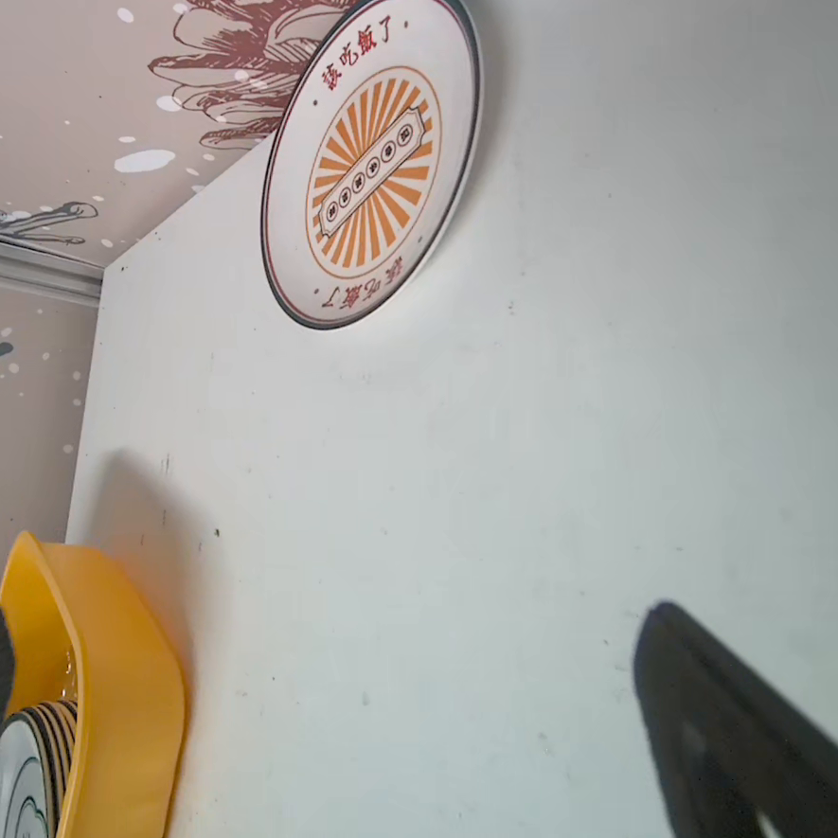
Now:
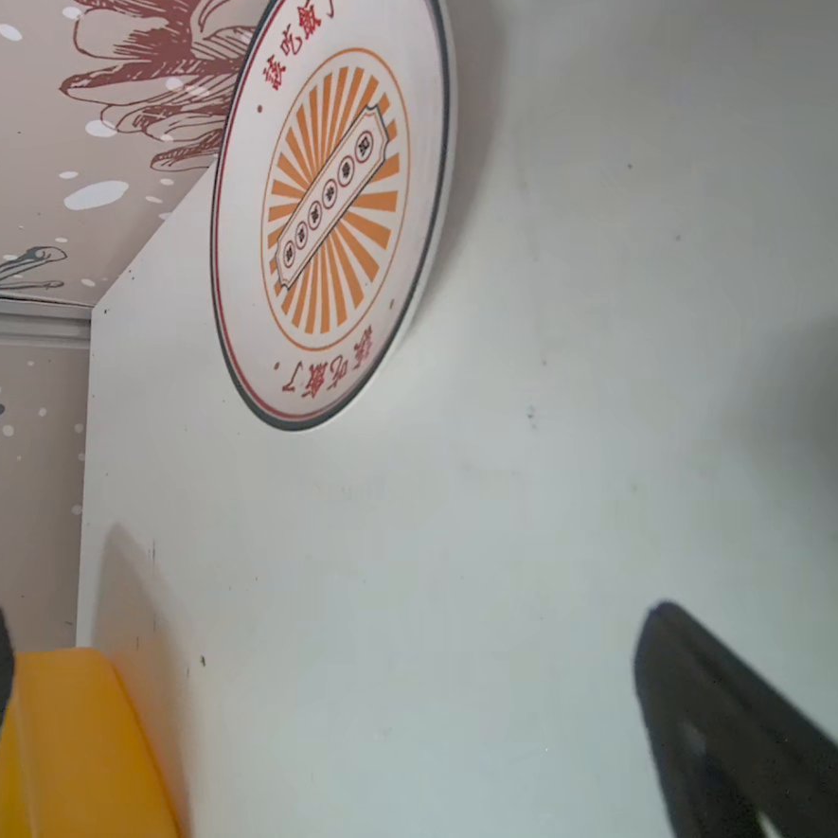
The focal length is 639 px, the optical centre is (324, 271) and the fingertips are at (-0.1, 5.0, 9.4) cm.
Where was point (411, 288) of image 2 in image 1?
[440, 224]
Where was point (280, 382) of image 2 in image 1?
[319, 301]
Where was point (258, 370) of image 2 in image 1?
[299, 292]
